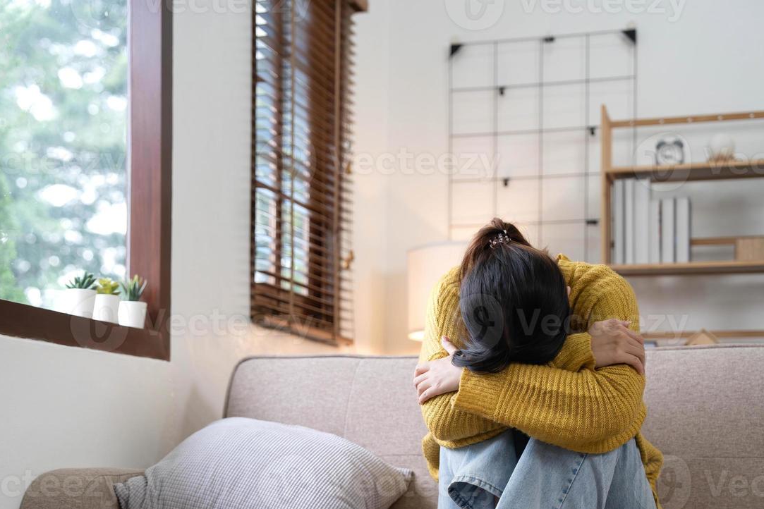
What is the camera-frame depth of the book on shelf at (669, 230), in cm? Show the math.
Edge pixels: (668, 198), (668, 263)
Real span across the line of sight ≈ 23.7 cm
Span in the image = 263 − 198 = 65 px
Focal length ≈ 950 px
Distance from the camera = focal length × real span / span in the image = 950 × 23.7 / 65 = 346.4 cm
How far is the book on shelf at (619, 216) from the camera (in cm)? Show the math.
Edge pixels: (619, 179), (618, 264)
Real span across the line of sight ≈ 31.4 cm
Span in the image = √((619 − 618)² + (264 − 179)²) = 85 px
Distance from the camera = focal length × real span / span in the image = 950 × 31.4 / 85 = 350.9 cm
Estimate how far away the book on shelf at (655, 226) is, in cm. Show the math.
Edge pixels: (655, 196), (654, 263)
Real span across the line of sight ≈ 24.4 cm
Span in the image = √((655 − 654)² + (263 − 196)²) = 67 px
Distance from the camera = focal length × real span / span in the image = 950 × 24.4 / 67 = 346.0 cm
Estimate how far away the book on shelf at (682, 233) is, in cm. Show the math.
Edge pixels: (683, 197), (682, 262)
Real span across the line of sight ≈ 23.9 cm
Span in the image = √((683 − 682)² + (262 − 197)²) = 65 px
Distance from the camera = focal length × real span / span in the image = 950 × 23.9 / 65 = 349.3 cm
